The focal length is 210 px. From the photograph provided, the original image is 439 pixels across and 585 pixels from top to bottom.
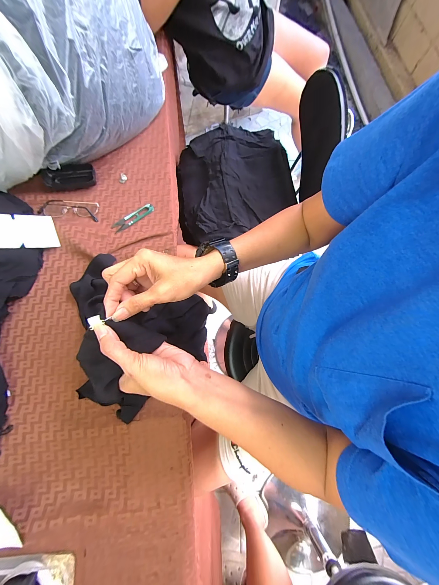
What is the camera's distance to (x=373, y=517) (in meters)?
0.19

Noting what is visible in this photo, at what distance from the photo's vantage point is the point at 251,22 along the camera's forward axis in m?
0.61

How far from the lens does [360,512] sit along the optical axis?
20.5cm

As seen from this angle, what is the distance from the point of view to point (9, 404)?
14.80 inches

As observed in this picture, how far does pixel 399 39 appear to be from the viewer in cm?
125.6

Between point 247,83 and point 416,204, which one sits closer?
point 416,204

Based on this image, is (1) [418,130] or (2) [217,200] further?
(2) [217,200]

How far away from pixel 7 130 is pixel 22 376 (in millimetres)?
418

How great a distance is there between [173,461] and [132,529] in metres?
0.10

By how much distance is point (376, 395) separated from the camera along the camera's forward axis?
0.690ft

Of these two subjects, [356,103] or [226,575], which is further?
[356,103]

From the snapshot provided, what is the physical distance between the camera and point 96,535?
32.0 cm

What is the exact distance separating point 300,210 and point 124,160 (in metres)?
0.45

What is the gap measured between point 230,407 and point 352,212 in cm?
27.5

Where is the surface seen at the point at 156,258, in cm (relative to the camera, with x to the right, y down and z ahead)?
(-7.5, -4.0, 24.5)

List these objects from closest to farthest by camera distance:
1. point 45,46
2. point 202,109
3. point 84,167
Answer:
point 45,46 < point 84,167 < point 202,109

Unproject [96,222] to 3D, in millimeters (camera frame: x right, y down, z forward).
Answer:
(-277, -158, 469)

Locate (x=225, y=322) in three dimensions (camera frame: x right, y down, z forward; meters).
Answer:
(0.030, 0.152, 1.070)

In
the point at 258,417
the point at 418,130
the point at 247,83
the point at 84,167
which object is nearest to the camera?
the point at 418,130

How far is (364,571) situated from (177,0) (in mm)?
1480

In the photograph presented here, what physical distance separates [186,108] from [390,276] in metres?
1.48

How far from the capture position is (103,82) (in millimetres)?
387

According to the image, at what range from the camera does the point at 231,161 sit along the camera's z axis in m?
0.60
